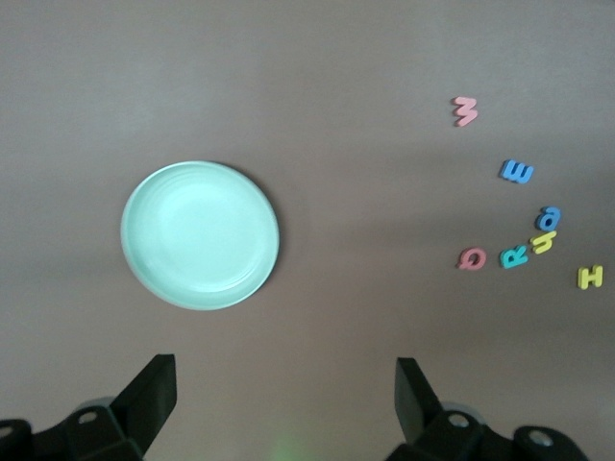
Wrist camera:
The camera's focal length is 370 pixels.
How far laterally do the gripper fingers have to travel to be aligned with the green plate at <202, 234>?
(A) left 5.4 inches (B) right 5.4 inches
Answer:
(A)
how much further forward from the jaw tips to the green plate at <202, 234>
(A) 13.5 inches (B) 8.3 inches
Answer:
(A)
Homework: given the wrist camera view, must the robot's hand move up or down to point directly at the green plate at <202, 234>?
(A) up (B) down
Answer:
(A)
